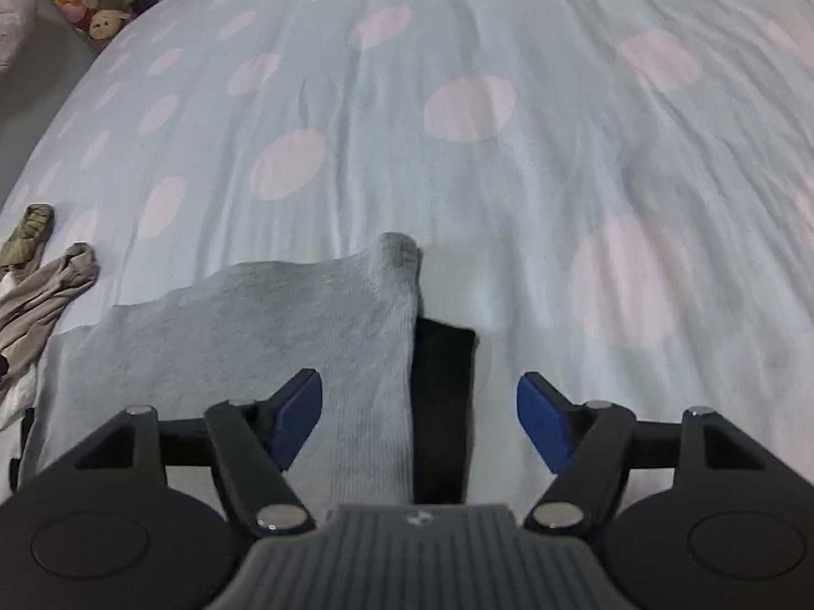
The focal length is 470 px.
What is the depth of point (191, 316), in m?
0.304
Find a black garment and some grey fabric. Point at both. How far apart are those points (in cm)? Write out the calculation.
Black garment: at (445, 351), depth ≈ 23.4 cm
Grey fabric: at (235, 334), depth ≈ 28.5 cm
Offset in the image plane ≈ 13.2 cm
Depth offset = 28.5 - 23.4 = 5.1 cm
Straight-line distance = sqrt(offset in the image plane^2 + depth offset^2) = sqrt(13.2^2 + 5.1^2) = 14.2 cm
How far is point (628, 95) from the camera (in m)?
0.286
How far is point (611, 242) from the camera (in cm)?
23.8
